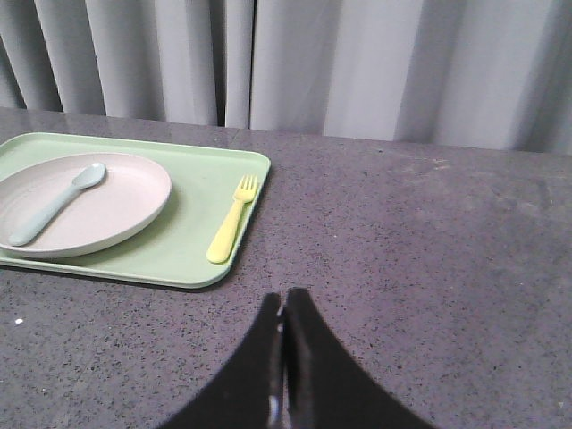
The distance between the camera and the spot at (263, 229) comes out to 486 mm.
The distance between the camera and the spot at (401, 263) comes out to 442 mm.
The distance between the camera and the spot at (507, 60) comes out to 607 mm.
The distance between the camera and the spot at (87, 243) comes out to 415 mm.
